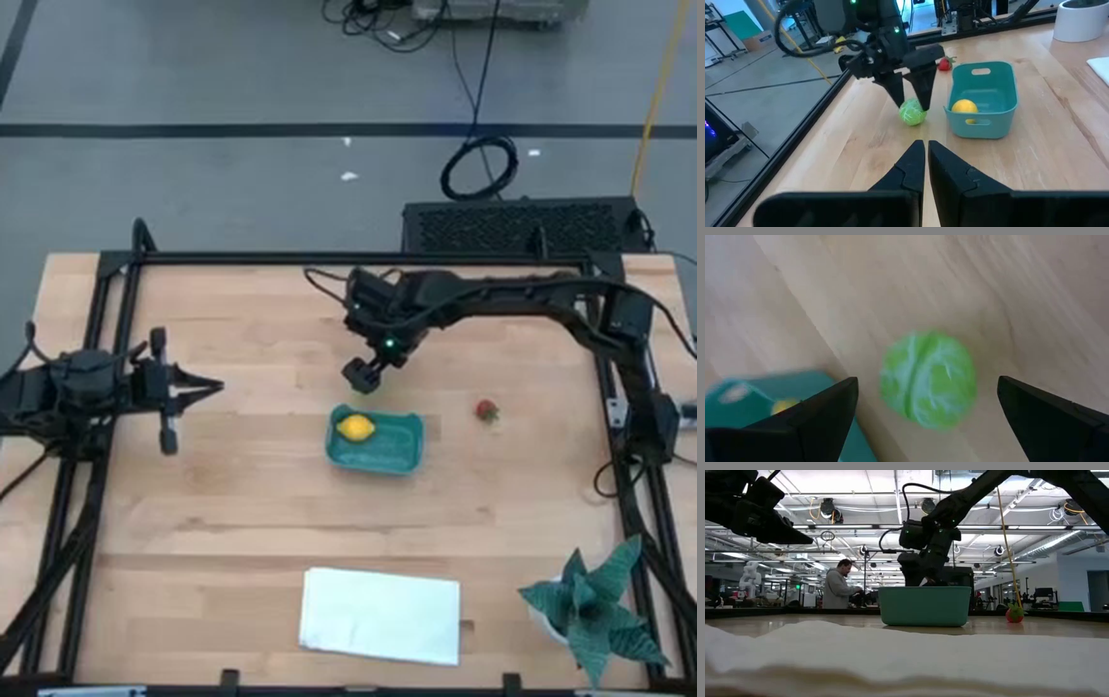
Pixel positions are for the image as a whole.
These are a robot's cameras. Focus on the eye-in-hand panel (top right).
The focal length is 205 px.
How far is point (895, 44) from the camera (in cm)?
31.9
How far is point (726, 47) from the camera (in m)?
5.38
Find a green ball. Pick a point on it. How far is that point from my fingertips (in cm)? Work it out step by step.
Where the fingertips would meet: at (927, 150), depth ~ 11.0 cm
Green ball: at (913, 113), depth ~ 36.1 cm
Forward = object depth - fingertip depth = 36.1 - 11.0 = 25.1 cm
Right of the fingertips ~ -0.2 cm
Down from the fingertips ~ -2.2 cm
Straight-line distance = sqrt(forward**2 + right**2 + down**2) = sqrt(25.1**2 + (-0.2)**2 + (-2.2)**2) = 25.2 cm
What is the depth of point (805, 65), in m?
3.98
